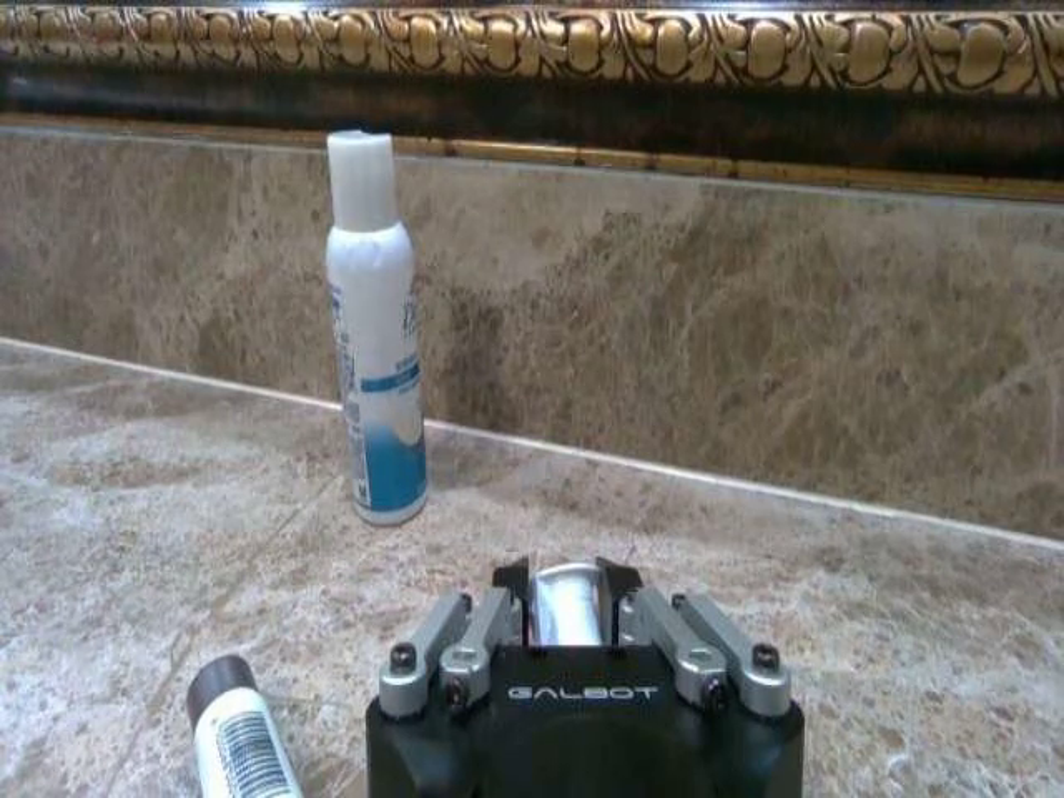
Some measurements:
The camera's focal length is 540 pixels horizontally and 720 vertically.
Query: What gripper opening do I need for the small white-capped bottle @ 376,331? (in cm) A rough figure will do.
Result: 4 cm.
